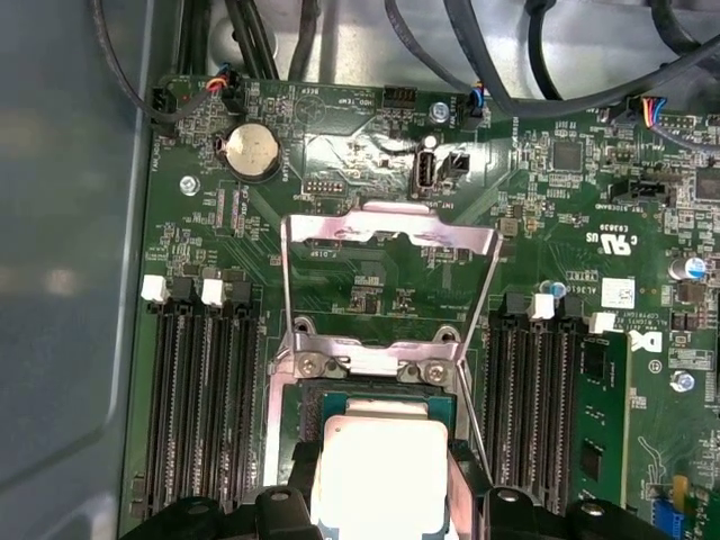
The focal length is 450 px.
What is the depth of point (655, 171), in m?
0.175
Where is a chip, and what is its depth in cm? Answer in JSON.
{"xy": [566, 152], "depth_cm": 17.4}
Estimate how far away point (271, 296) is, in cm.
17.0
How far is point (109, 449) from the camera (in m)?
0.158
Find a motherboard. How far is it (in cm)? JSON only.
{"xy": [591, 353], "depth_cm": 15.7}
